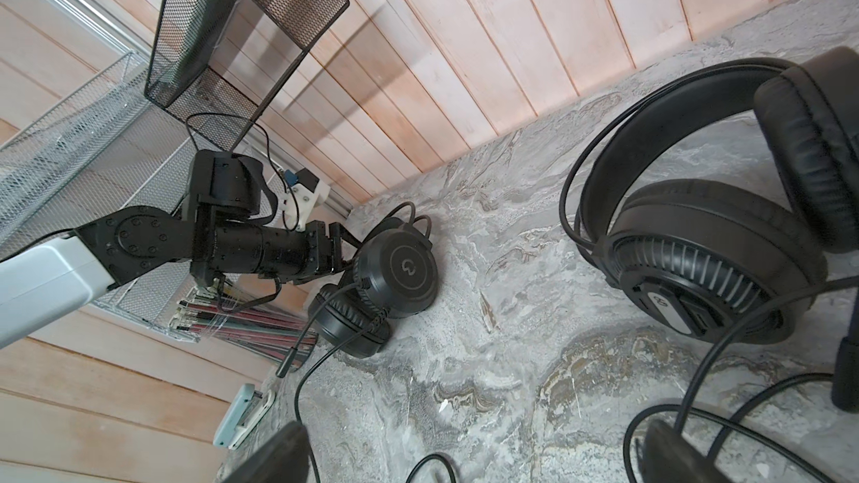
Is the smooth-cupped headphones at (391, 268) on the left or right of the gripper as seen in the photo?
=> left
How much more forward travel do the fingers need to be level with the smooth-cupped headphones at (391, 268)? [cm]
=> 26.8
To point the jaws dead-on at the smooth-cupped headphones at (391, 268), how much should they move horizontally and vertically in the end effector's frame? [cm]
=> 8.5 left; 11.0 down
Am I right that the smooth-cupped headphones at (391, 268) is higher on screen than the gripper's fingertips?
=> yes
